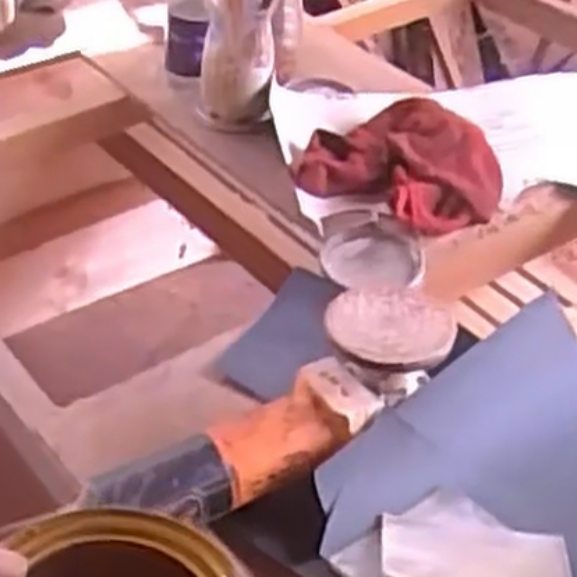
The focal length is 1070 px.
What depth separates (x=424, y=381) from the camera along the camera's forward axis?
790 millimetres

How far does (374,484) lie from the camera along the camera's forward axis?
2.455 feet

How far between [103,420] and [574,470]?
348 millimetres

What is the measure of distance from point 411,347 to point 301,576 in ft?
0.55

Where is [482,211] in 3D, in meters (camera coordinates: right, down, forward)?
(0.181, -0.075, 1.039)

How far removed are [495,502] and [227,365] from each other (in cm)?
22.3

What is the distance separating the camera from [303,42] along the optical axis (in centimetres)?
126.8

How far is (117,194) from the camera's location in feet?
6.20

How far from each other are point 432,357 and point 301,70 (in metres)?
0.59

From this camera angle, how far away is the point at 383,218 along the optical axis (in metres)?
1.02

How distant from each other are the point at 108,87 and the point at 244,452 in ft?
1.99

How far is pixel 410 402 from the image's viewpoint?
785 mm

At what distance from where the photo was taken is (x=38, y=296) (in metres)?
1.90

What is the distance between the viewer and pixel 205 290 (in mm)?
2045

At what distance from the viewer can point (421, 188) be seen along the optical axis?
1024mm

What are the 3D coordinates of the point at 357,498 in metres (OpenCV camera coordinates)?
(0.044, 0.139, 0.743)

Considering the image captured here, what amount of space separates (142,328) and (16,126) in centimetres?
94.3

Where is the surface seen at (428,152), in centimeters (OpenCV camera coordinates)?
(13.8, -13.7, 108.8)
